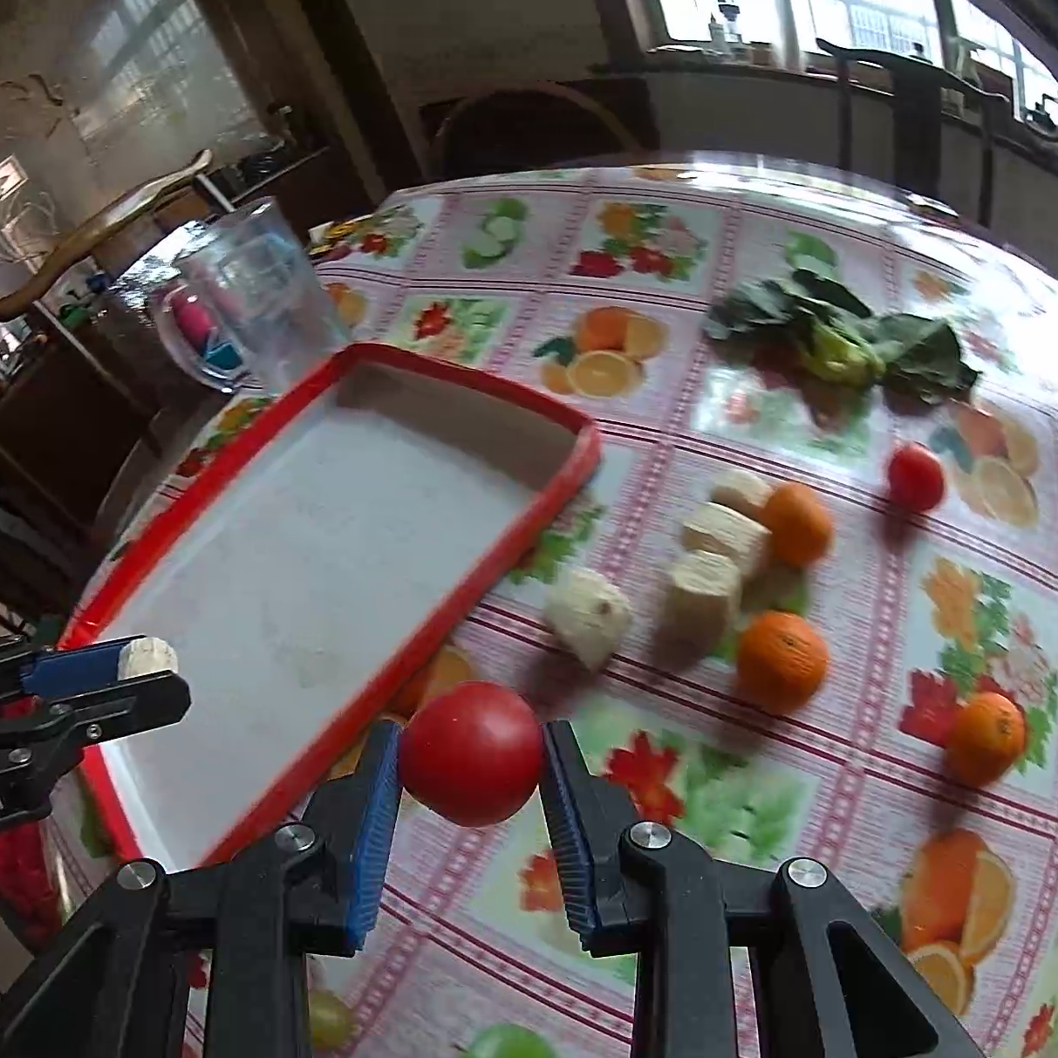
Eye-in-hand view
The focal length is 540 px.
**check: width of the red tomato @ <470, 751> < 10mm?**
Nope

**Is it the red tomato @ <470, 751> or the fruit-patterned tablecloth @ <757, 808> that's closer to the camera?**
The red tomato

